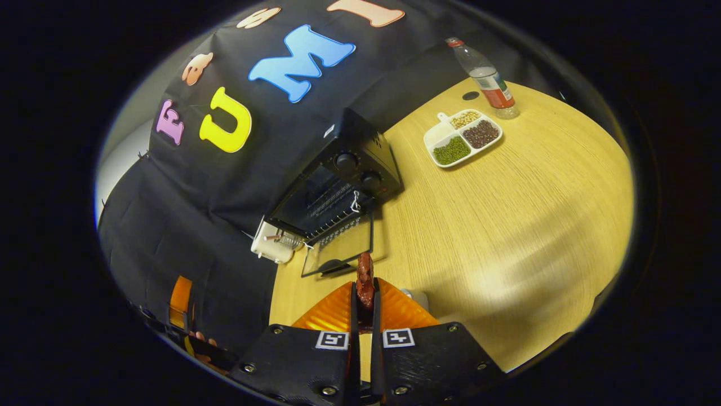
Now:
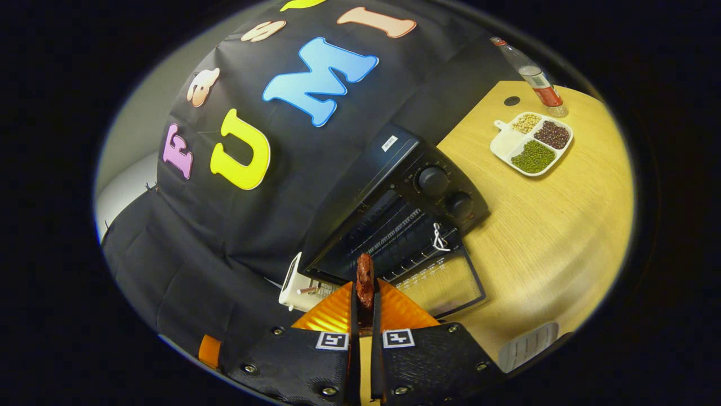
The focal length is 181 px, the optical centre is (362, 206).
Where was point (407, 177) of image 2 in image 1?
[329, 159]
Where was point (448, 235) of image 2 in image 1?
[368, 201]
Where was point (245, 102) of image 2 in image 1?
[233, 81]
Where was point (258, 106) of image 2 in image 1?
[244, 84]
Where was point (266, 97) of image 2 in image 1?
[251, 77]
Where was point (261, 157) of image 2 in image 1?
[244, 126]
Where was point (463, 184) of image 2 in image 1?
[374, 166]
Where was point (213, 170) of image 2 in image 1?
[201, 137]
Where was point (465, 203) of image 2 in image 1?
[373, 179]
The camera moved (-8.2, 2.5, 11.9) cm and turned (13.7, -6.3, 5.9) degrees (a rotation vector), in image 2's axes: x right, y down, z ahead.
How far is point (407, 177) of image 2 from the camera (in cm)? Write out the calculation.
Same point in image 1: (329, 159)
Lens distortion: too large to triangulate
Depth ≈ 20.3 cm
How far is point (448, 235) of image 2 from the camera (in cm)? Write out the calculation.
Same point in image 1: (368, 201)
Lens distortion: too large to triangulate
Depth ≈ 25.3 cm
